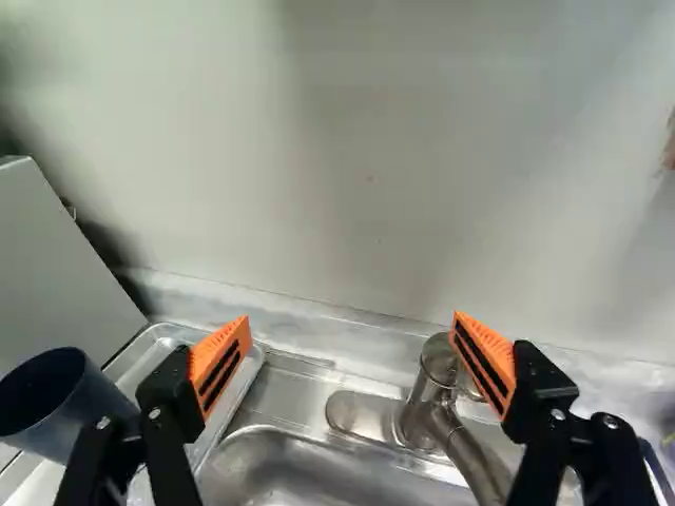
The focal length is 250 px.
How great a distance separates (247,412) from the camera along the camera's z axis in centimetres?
36.5

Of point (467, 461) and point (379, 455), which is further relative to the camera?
point (379, 455)

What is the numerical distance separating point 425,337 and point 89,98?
0.520 metres

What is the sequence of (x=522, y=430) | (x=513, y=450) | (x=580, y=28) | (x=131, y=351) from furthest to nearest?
(x=131, y=351), (x=513, y=450), (x=580, y=28), (x=522, y=430)

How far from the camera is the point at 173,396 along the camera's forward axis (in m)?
0.104

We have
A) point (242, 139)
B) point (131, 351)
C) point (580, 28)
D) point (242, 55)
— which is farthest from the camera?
point (131, 351)

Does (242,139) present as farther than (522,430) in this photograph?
Yes

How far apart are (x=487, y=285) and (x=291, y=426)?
0.325 meters

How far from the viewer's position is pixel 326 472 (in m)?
0.326

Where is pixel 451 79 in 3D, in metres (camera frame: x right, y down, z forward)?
(0.083, -0.145, 0.198)

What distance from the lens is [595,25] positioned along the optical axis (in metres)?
0.159

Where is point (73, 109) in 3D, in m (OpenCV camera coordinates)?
(-0.340, -0.190, 0.299)

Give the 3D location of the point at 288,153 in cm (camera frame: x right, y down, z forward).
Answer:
(-6.3, -11.6, 26.8)

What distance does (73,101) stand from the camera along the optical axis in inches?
11.56

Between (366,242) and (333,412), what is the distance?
248 millimetres

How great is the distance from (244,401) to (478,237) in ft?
1.290

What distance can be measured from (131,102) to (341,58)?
24.7cm

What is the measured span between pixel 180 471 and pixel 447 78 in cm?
28.1

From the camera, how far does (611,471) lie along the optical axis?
79 mm

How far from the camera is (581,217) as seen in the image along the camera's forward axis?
23.4 centimetres

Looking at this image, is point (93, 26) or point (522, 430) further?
point (93, 26)

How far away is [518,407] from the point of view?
10.8 centimetres

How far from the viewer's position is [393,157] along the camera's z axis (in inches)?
9.63
